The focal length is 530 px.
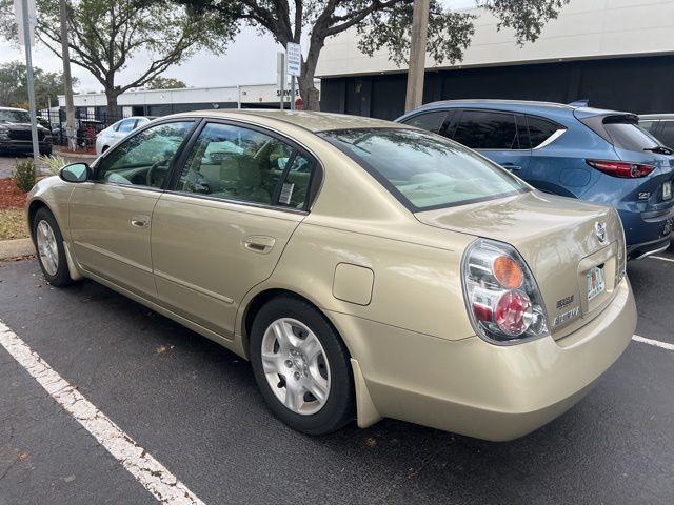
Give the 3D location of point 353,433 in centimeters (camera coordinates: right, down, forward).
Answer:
(8, 91, 264)

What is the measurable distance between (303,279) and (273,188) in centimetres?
61

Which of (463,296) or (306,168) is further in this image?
(306,168)

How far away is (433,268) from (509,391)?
0.53 meters

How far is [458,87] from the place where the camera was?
23625 mm

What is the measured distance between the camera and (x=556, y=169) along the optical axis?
15.8ft

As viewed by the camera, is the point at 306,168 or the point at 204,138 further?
the point at 204,138

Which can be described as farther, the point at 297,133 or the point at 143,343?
the point at 143,343

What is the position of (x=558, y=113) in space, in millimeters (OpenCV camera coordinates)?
(2098, -1321, 4992)

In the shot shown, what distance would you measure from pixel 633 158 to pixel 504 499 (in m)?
3.49

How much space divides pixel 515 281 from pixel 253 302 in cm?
131

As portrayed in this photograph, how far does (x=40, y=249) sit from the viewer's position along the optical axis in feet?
15.5

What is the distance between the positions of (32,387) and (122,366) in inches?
19.3

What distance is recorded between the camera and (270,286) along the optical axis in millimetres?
2533

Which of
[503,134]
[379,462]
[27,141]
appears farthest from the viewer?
[27,141]

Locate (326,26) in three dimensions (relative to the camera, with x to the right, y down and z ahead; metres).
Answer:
(-0.32, -7.19, 16.78)

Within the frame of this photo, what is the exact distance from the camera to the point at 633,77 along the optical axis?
19.1 meters

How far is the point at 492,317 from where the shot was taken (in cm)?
196

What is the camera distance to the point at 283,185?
2707mm

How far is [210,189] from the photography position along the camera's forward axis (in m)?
3.08

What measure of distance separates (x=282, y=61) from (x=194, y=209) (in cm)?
656

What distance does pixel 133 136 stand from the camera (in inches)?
149

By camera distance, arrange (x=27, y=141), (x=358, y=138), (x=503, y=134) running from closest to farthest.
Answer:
(x=358, y=138), (x=503, y=134), (x=27, y=141)
